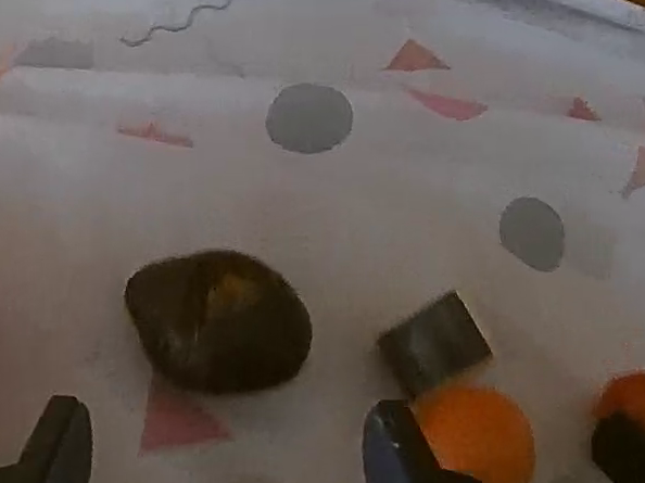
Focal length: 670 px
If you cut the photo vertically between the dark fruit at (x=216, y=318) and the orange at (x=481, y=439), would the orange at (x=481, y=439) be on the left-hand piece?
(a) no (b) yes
(a)
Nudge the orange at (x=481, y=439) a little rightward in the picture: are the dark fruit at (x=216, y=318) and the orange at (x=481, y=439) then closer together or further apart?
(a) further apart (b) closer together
(a)
